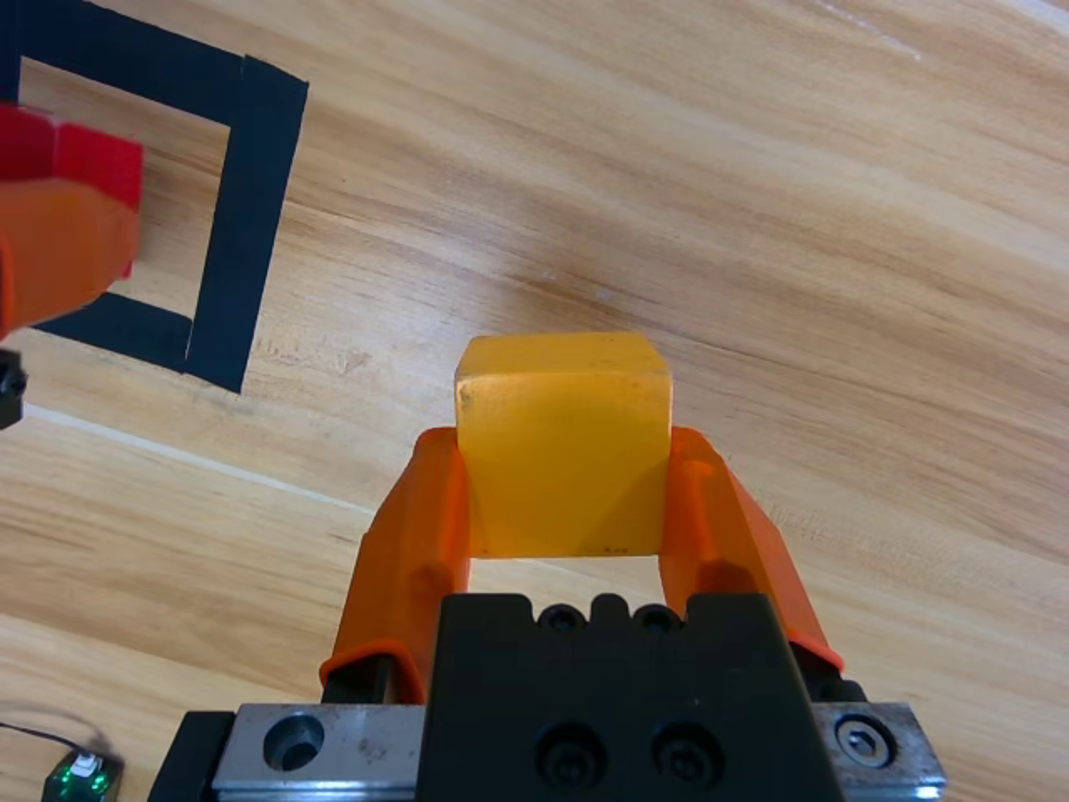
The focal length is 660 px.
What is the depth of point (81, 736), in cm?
27.1
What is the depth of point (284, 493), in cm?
23.5
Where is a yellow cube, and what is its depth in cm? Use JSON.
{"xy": [562, 413], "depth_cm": 12.5}
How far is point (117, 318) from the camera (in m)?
0.215
